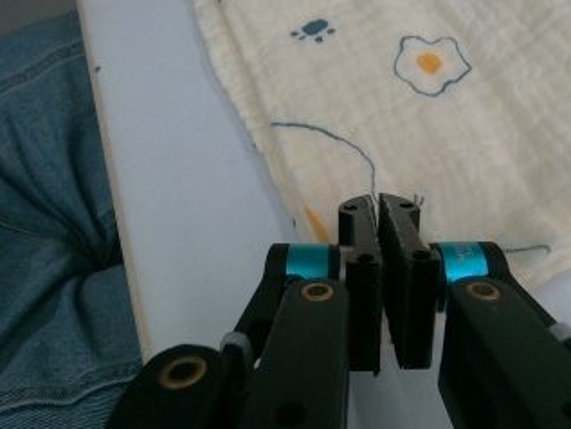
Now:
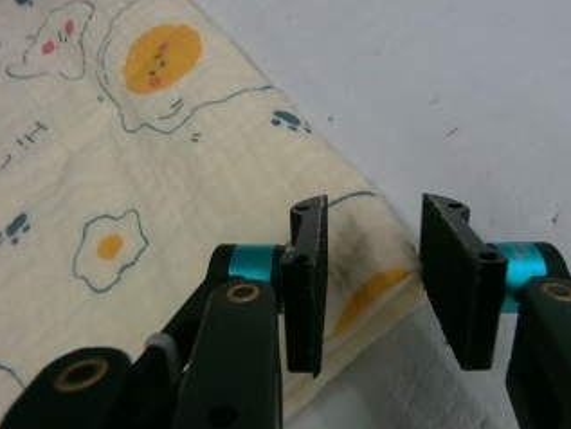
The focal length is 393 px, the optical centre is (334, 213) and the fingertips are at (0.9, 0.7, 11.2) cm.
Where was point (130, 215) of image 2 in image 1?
[445, 42]
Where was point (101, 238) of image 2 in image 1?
[418, 54]
